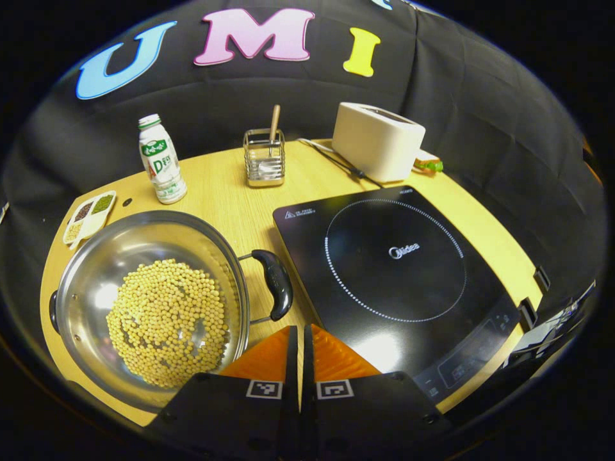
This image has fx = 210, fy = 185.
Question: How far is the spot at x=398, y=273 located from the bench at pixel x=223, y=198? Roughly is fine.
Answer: Around 32cm.

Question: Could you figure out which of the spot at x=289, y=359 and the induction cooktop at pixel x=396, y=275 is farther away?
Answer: It would be the induction cooktop at pixel x=396, y=275.

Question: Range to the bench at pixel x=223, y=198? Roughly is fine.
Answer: Roughly 36cm from the viewpoint.

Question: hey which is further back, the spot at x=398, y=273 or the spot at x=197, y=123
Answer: The spot at x=197, y=123 lies farther out.

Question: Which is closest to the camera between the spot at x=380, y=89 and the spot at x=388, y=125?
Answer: The spot at x=388, y=125 is nearer the lens.

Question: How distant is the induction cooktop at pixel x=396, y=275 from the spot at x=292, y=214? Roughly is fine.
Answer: About 15cm.

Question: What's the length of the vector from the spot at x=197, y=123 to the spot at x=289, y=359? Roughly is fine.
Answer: Roughly 66cm in a straight line.

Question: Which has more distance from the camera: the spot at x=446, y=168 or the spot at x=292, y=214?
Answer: Farther: the spot at x=446, y=168

